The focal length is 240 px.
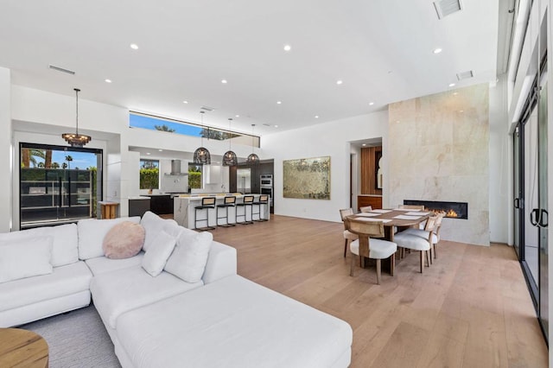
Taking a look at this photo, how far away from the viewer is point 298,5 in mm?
2932

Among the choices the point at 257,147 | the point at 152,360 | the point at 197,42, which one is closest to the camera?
the point at 152,360

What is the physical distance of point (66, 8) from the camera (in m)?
3.00

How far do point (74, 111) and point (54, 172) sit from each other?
2293 millimetres

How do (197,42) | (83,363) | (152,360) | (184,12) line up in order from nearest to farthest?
(152,360)
(83,363)
(184,12)
(197,42)

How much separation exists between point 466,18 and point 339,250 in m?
4.11

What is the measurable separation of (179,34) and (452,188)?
21.0ft

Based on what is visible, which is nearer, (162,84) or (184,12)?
(184,12)

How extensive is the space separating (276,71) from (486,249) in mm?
5648

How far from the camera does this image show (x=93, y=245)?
2.95m

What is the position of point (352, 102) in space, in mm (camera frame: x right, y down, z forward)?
(2062, -2202, 6434)

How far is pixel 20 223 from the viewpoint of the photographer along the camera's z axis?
6.00 metres

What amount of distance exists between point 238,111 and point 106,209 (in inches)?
187

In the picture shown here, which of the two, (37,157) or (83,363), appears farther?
(37,157)

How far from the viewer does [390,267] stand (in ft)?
11.5

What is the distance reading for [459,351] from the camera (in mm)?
1950

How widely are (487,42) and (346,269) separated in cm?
422

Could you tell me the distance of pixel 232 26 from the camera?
3332 millimetres

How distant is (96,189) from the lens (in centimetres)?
773

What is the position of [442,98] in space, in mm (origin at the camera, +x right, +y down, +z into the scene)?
(3995, -2044, 5730)

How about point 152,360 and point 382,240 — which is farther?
point 382,240

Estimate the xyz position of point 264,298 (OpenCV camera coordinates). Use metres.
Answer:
(-0.09, 0.89, 1.86)

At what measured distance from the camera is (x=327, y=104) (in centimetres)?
662
